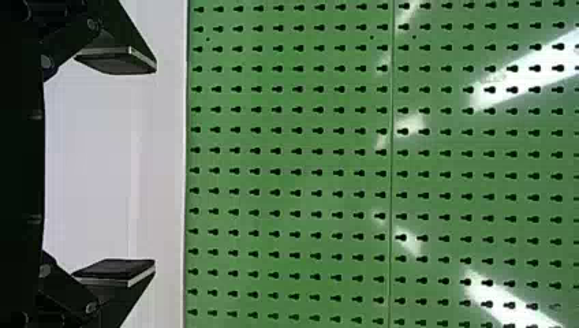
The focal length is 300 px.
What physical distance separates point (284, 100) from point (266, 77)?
0.072m

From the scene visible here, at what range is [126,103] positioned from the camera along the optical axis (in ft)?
1.713

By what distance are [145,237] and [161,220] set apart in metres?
0.059

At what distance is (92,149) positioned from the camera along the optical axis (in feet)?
1.665

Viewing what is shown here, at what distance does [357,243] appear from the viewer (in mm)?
687

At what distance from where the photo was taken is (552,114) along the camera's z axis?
26.13 inches

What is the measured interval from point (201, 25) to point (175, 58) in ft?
0.398

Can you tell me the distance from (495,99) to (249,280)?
0.714 metres

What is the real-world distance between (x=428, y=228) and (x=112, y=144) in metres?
0.675

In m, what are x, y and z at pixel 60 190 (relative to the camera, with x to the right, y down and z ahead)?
(-0.395, 0.041, 0.500)

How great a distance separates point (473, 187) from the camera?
671 millimetres

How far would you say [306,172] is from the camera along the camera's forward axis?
0.700m

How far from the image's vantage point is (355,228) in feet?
2.259

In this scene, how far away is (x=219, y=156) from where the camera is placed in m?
0.716

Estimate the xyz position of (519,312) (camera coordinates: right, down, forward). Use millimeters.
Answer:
(514, 327, 655)

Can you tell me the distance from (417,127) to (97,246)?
0.699 meters

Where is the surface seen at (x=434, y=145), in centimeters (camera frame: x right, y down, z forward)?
(33.3, -4.9, 68.0)

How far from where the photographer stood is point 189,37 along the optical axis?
0.723 meters
